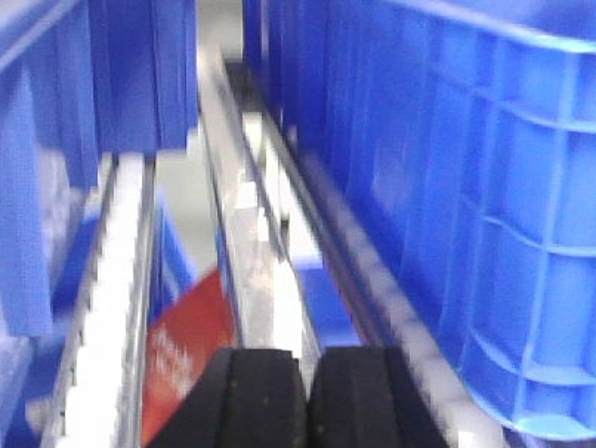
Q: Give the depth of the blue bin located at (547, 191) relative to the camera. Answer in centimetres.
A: About 28.0 cm
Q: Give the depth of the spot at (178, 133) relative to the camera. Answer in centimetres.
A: About 67.7 cm
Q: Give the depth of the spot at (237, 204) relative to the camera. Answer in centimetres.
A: About 55.2 cm
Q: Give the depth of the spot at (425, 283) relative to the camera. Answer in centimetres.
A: About 40.2 cm
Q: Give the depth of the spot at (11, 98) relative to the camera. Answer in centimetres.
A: About 29.5 cm
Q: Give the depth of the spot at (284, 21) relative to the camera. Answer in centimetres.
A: About 67.5 cm
